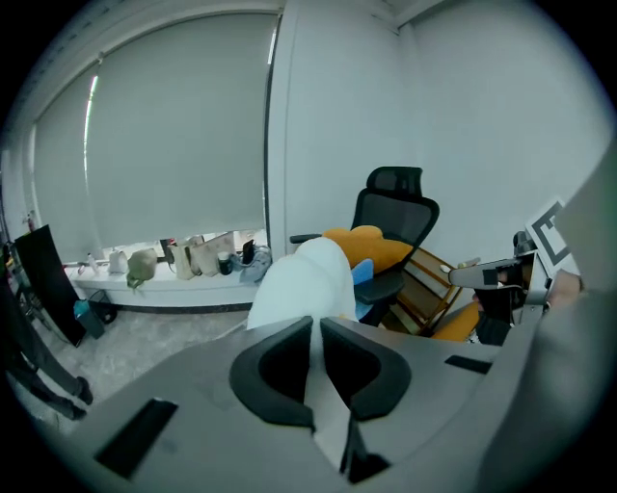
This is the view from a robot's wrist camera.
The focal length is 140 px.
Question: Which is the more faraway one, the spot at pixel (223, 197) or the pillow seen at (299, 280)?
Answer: The spot at pixel (223, 197).

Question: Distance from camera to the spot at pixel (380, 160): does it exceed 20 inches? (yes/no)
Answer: Yes.

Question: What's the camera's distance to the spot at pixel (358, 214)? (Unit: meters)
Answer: 0.911 meters.

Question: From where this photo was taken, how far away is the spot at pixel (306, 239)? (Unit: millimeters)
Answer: 851 millimeters.

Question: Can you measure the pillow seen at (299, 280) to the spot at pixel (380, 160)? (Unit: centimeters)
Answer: 107.6 centimeters.

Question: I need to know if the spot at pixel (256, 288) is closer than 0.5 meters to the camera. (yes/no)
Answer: No.

